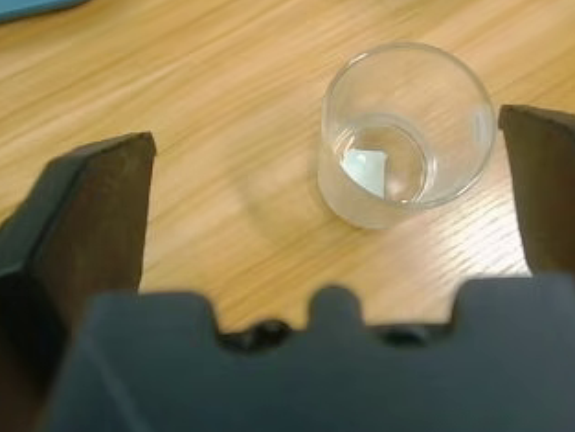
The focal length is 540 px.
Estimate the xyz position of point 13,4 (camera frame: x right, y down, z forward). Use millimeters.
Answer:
(-151, -117, 303)

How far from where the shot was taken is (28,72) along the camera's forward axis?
0.300 m

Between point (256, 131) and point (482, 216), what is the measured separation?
0.132m

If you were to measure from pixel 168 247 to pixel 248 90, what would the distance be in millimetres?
95

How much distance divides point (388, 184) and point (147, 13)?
0.167m

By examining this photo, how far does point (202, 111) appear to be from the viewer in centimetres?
29.9

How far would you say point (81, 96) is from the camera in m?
0.299

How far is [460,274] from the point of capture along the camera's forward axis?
28.7cm

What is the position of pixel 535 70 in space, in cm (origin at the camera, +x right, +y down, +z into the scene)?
(14.5, -8.5, 30.6)

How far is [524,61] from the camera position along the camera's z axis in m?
0.307

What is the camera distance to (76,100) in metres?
0.298

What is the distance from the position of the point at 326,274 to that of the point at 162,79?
13.9 cm

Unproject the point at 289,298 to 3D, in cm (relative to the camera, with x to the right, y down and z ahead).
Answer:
(0.1, 4.2, 28.4)

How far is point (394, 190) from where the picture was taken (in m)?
0.294

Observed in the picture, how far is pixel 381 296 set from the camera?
0.285 m

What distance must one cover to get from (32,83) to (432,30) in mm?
226

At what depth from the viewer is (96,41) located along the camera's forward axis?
0.304 m

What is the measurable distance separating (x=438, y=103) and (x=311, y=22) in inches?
3.57
